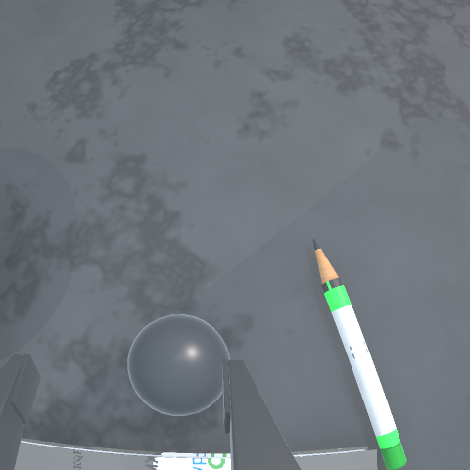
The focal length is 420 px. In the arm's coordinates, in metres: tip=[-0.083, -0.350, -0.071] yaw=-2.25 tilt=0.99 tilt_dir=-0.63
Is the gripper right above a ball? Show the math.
Ball: pixel (177, 364)
Spot straight below the gripper: (145, 374)
Gap right in the picture ≈ 0.012 m
Gap up in the picture ≈ 0.004 m
Picture right, in the arm's axes = (cos(yaw), sin(yaw)) = (cos(-2.25), sin(-2.25)) = (-0.628, -0.778)
Picture up, in the arm's axes = (-sin(yaw), cos(yaw)) = (0.778, -0.628)
Move = gap right * picture right + gap up * picture up = 0.012 * (-0.628, -0.778) + 0.004 * (0.778, -0.628) = (-0.004, -0.012) m
Target = tip + move = (-0.083, -0.350) + (-0.004, -0.012) = (-0.087, -0.362) m
Distance to move = sqrt((-0.004)^2 + (-0.012)^2) = 0.013 m
Lined up (within 0.02 m)? 0.013 < 0.02, so yes
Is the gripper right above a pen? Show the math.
Pen: pixel (361, 364)
Spot straight below the gripper: (145, 374)
Gap right in the picture ≈ 0.089 m
Gap up in the picture ≈ 0.003 m
Picture right, in the arm's axes = (cos(yaw), sin(yaw)) = (cos(-2.25), sin(-2.25)) = (-0.628, -0.778)
Picture up, in the arm's axes = (-sin(yaw), cos(yaw)) = (0.778, -0.628)
Move = gap right * picture right + gap up * picture up = 0.089 * (-0.628, -0.778) + 0.003 * (0.778, -0.628) = (-0.054, -0.071) m
Target = tip + move = (-0.083, -0.350) + (-0.054, -0.071) = (-0.137, -0.421) m
Distance to move = sqrt((-0.054)^2 + (-0.071)^2) = 0.089 m
Lined up (within 0.02 m)? 0.089 >= 0.02, so no
